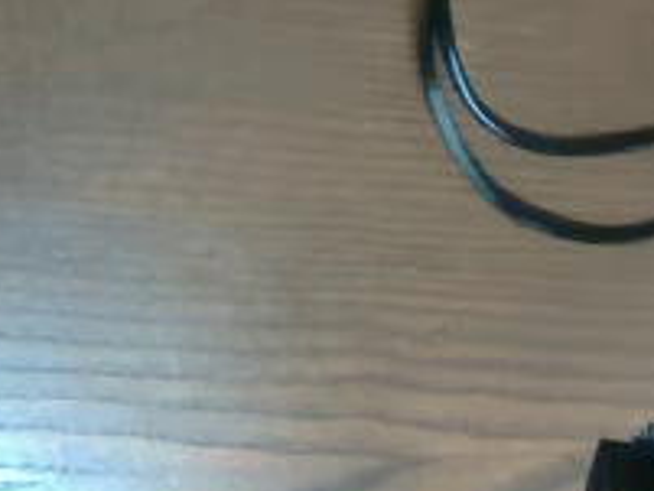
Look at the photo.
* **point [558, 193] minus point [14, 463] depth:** 5 cm
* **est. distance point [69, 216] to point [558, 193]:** 15 cm
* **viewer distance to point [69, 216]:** 28 cm
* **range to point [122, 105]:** 29 cm
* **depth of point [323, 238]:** 31 cm
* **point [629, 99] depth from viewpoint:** 35 cm
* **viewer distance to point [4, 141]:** 28 cm
